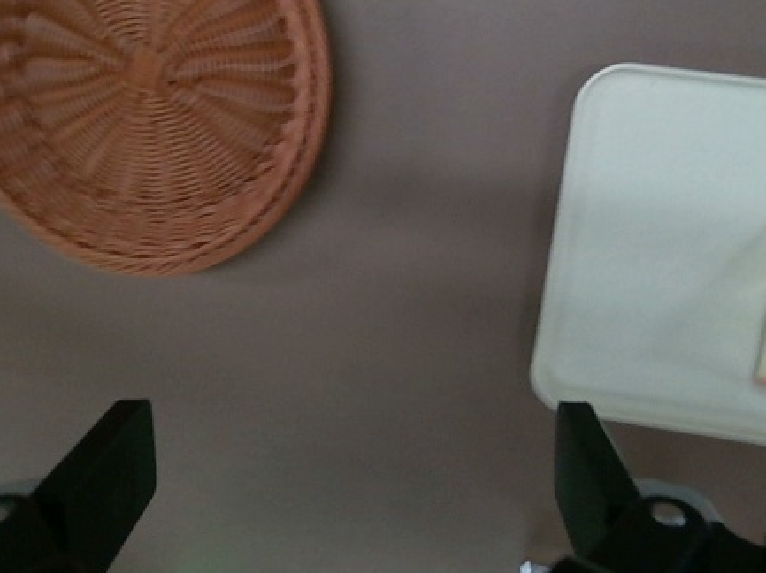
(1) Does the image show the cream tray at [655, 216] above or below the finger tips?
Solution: Above.
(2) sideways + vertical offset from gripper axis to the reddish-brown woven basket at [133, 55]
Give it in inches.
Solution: Left 7.6 in, up 3.7 in.
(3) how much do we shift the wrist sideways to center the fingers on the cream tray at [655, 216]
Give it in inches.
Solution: Right 7.5 in.
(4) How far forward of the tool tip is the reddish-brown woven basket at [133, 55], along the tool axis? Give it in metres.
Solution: 0.368 m.
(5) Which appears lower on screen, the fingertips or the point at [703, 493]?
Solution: The point at [703, 493].
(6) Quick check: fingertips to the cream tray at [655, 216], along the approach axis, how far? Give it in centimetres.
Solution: 33.1 cm.
